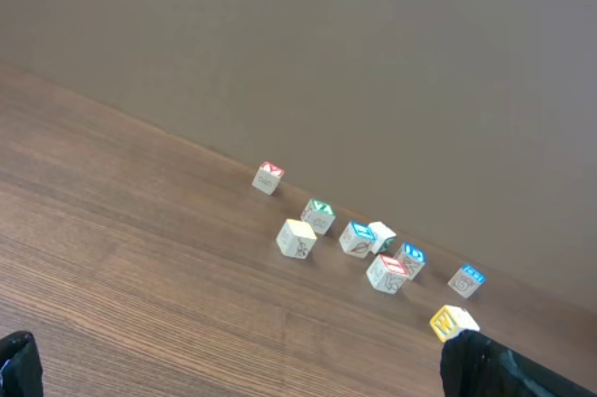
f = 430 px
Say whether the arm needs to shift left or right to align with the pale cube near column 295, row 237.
Pretty sure it's right.

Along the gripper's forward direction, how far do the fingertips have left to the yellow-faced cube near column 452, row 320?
About 10.9 inches.

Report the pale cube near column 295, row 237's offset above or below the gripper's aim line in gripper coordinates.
In the gripper's frame, the vertical correction needed to align with the pale cube near column 295, row 237 is 6.4 inches down.

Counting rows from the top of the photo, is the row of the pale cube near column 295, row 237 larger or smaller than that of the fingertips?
The row number is smaller for the pale cube near column 295, row 237.

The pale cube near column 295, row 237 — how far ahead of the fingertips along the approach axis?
About 12.8 inches, forward only.

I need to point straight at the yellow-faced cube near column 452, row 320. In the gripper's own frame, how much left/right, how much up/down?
The gripper should go 8.5 inches to the right and 9.3 inches down.

